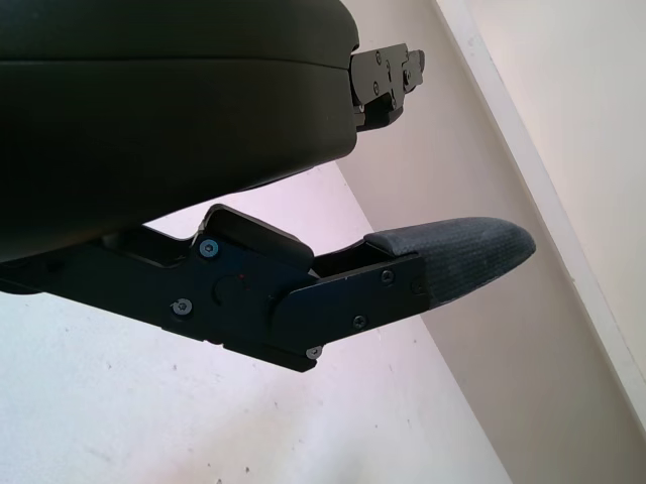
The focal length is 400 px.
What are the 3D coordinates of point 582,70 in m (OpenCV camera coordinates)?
(0.320, -0.206, 0.481)

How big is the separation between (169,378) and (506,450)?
24.67 inches

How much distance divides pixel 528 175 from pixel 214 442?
467mm

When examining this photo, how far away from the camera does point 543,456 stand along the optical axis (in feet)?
2.070

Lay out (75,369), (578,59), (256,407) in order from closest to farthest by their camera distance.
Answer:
(75,369)
(256,407)
(578,59)

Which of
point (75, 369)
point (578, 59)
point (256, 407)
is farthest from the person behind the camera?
point (578, 59)

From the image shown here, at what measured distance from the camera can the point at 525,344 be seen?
0.583 metres

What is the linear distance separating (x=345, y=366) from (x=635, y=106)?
0.469 m

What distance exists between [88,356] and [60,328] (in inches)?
0.77

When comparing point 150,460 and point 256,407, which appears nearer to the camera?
point 150,460

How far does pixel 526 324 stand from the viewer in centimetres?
57.2

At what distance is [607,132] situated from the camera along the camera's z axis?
1.624 feet

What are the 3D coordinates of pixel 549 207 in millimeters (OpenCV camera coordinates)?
(293, -40, 507)

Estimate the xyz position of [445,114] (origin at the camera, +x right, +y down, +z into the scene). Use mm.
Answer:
(162, -163, 518)

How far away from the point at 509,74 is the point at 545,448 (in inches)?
22.55

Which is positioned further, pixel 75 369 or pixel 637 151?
pixel 637 151

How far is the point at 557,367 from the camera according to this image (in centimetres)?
58.3

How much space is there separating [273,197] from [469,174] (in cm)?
28.3

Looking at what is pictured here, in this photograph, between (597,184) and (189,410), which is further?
(597,184)

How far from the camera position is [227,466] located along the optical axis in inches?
9.24

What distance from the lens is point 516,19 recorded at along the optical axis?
482mm

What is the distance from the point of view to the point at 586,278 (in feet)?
1.714

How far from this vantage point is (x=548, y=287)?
549 millimetres
